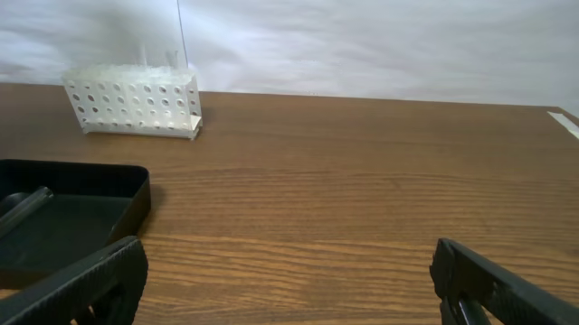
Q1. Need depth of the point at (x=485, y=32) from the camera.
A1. 531 millimetres.

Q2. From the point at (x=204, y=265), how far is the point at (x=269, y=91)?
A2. 419 millimetres.

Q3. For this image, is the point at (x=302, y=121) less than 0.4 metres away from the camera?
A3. No.

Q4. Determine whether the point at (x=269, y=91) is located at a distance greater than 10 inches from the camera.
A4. Yes.

